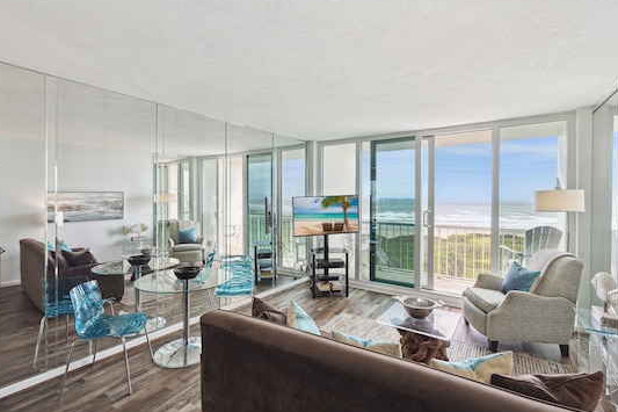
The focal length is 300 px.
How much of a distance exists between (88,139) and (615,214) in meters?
4.54

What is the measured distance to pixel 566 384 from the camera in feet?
3.78

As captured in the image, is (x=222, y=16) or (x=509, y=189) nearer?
(x=222, y=16)

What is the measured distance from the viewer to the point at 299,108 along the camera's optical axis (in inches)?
129

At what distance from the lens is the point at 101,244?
281 centimetres

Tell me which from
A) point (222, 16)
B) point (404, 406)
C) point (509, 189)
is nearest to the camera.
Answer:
point (404, 406)

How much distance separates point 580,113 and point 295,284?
14.2 feet

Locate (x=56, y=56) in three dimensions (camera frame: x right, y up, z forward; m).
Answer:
(-1.71, 1.02, 2.00)

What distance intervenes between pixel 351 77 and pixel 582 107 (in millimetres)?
2770

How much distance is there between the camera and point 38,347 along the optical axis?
2463mm

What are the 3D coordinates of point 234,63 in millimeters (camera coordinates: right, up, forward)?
(-525, 1014, 2099)

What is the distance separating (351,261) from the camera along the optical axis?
16.9 feet

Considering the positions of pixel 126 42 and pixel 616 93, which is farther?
pixel 616 93

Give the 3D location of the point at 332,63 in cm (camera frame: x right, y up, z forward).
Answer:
(17, 102, 211)

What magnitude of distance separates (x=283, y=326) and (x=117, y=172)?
7.72 ft

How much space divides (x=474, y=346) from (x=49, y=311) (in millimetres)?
3845

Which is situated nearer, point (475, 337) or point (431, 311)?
point (431, 311)

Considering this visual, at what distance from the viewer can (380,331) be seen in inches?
133

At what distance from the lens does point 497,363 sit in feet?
4.33

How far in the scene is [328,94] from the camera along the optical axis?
2809mm

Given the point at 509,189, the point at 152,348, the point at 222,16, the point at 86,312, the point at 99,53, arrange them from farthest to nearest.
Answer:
1. the point at 509,189
2. the point at 152,348
3. the point at 86,312
4. the point at 99,53
5. the point at 222,16

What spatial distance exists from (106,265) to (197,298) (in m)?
1.34

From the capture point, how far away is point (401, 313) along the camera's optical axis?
2769 mm
